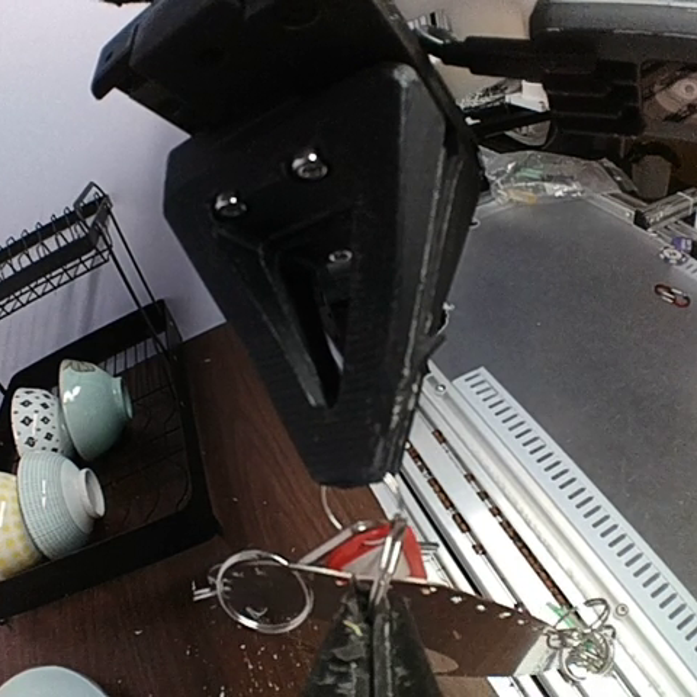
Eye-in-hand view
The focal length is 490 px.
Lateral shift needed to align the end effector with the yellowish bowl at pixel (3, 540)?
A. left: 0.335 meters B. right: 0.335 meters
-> A. left: 0.335 meters
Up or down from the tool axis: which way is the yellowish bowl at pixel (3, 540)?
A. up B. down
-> B. down
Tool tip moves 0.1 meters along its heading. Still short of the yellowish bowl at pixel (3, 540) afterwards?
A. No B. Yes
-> B. Yes
